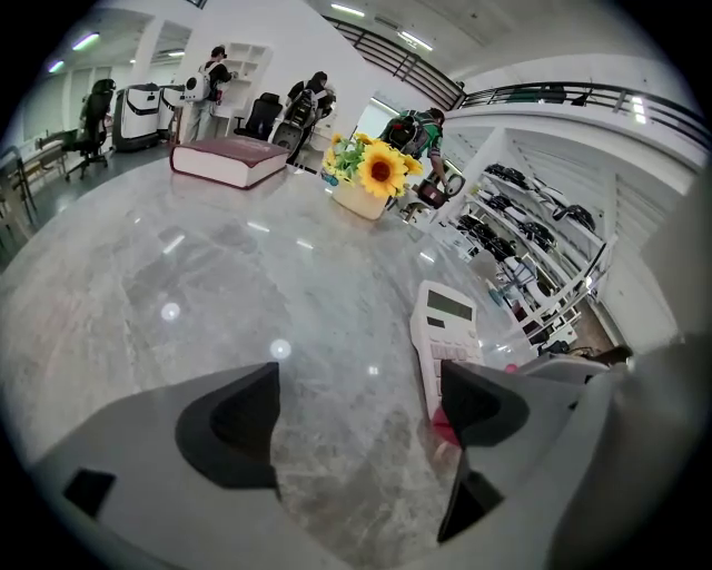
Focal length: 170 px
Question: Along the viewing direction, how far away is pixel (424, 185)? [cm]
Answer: The camera is 154.0 cm from pixel (424, 185).

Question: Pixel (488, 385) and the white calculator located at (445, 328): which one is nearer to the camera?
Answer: The nearer one is pixel (488, 385).

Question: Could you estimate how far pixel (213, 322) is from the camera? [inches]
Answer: Maybe 3.6 in.

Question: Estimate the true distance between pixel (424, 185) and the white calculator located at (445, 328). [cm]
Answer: Just about 182.8 cm.

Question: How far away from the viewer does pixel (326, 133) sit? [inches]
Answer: Close to 87.9 in.

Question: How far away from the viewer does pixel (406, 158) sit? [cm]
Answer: That's 28.1 cm.

